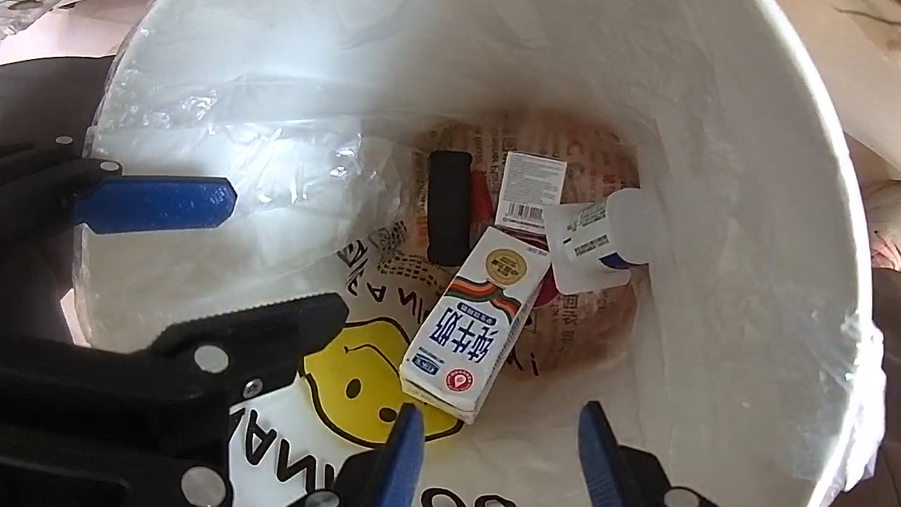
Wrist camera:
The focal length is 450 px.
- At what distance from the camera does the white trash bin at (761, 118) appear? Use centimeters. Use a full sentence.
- The z-distance from the camera to the white trash bin at (761, 118) is 7.9cm.
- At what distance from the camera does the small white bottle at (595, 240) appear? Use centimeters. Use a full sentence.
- The z-distance from the camera to the small white bottle at (595, 240) is 27.3cm.
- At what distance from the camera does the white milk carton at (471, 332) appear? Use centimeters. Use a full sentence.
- The z-distance from the camera to the white milk carton at (471, 332) is 26.4cm.
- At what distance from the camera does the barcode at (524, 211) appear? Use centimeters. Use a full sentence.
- The z-distance from the camera to the barcode at (524, 211) is 31.2cm.
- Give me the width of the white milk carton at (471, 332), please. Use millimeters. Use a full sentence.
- The physical width of the white milk carton at (471, 332) comes out to 52mm.
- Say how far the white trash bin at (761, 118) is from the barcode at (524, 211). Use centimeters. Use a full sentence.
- Measured in 3D, the distance from the white trash bin at (761, 118) to the barcode at (524, 211) is 23.8cm.
